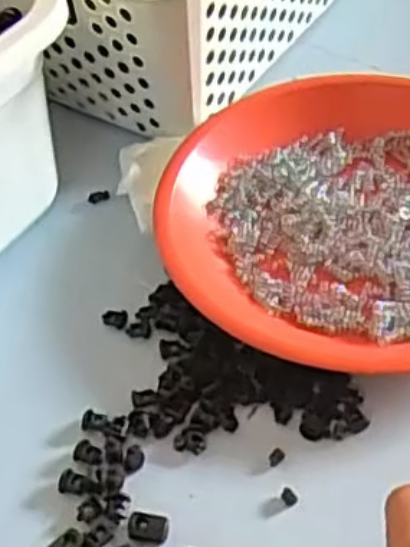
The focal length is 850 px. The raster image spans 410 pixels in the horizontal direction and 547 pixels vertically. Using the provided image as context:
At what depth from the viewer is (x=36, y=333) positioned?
15.97 inches

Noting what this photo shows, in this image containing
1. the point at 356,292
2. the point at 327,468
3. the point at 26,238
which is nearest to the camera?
the point at 327,468

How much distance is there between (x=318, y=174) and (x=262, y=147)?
0.130 ft

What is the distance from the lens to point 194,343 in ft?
1.264

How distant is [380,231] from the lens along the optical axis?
42.2 centimetres

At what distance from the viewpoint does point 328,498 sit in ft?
1.122

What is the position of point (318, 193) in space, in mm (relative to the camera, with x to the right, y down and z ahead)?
(59, -42, 439)

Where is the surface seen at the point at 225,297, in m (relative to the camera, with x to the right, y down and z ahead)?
(0.009, 0.011, 0.389)

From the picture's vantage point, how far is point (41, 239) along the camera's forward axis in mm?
442

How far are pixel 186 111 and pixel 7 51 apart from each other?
13.1 centimetres

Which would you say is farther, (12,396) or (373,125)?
(373,125)

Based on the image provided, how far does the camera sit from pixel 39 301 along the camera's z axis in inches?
16.46

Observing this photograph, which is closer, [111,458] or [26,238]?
[111,458]

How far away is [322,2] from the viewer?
53.7 cm

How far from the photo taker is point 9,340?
40.3 cm

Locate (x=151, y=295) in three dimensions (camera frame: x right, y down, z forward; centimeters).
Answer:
(-2.6, 1.1, 40.9)

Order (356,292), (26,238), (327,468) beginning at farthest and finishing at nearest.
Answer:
1. (26,238)
2. (356,292)
3. (327,468)

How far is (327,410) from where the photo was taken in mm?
365

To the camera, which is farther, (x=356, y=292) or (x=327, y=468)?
(x=356, y=292)

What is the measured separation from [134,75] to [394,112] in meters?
0.144

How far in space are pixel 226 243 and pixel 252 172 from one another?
1.95 inches

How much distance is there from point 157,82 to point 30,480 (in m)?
0.212

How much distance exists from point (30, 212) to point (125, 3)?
0.389 feet
